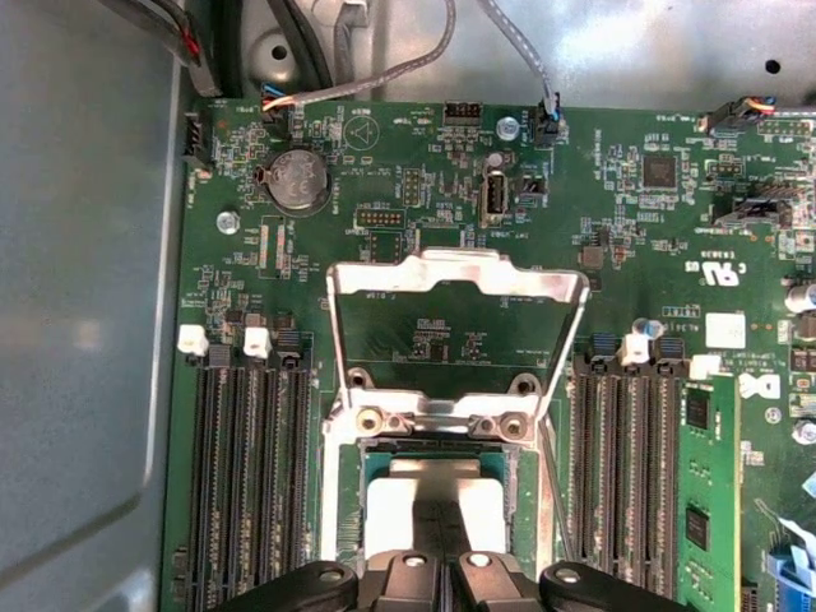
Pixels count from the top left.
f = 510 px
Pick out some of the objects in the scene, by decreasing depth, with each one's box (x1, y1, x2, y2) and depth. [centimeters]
- black memory slot: [279, 363, 310, 571]; 16.6 cm
- black memory slot: [212, 368, 237, 603]; 16.6 cm
- black memory slot: [237, 367, 266, 593]; 16.5 cm
- black memory slot: [226, 368, 251, 599]; 16.5 cm
- black memory slot: [258, 370, 279, 584]; 16.4 cm
- black memory slot: [185, 368, 210, 612]; 16.4 cm
- black memory slot: [569, 375, 590, 560]; 16.4 cm
- black memory slot: [597, 376, 618, 574]; 16.3 cm
- black memory slot: [613, 379, 630, 578]; 16.2 cm
- black memory slot: [578, 376, 598, 565]; 16.2 cm
- black memory slot: [627, 375, 650, 586]; 16.1 cm
- black memory slot: [644, 376, 663, 593]; 16.1 cm
- black memory slot: [659, 377, 680, 599]; 16.0 cm
- black USB port: [481, 170, 509, 227]; 15.9 cm
- green motherboard: [161, 99, 816, 612]; 15.6 cm
- gray braided cable: [291, 0, 456, 105]; 15.5 cm
- gray braided cable: [477, 0, 556, 115]; 12.0 cm

